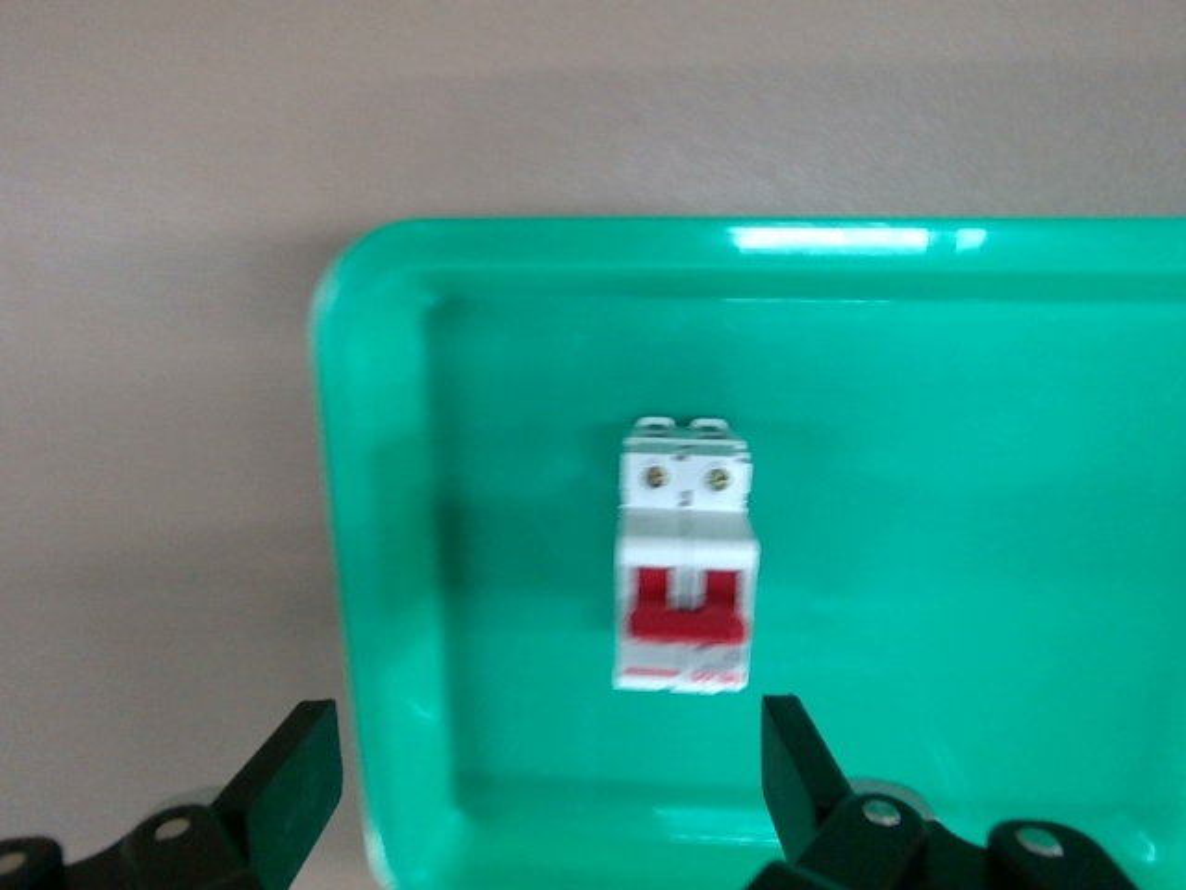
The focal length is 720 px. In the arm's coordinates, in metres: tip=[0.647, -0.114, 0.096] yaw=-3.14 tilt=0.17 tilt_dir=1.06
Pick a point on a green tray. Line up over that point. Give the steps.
Green tray: at (953, 394)
Where the gripper would land: (587, 540)
Offset right in the image: about 0.123 m
Offset up in the image: about 0.054 m
Image right, in the arm's axes = (cos(yaw), sin(yaw)) = (cos(-3.14), sin(-3.14)) = (-1.000, -0.002)
Image up, in the arm's axes = (-sin(yaw), cos(yaw)) = (0.002, -1.000)
Move = offset right * image right + offset up * image up = 0.123 * (-1.000, -0.002) + 0.054 * (0.002, -1.000) = (-0.123, -0.054) m
New position = tip + move = (0.647, -0.114) + (-0.123, -0.054) = (0.524, -0.168) m
Length of the move = sqrt((-0.123)^2 + (-0.054)^2) = 0.134 m
Lined up before moving (within 0.02 m)? 0.134 >= 0.02, so no
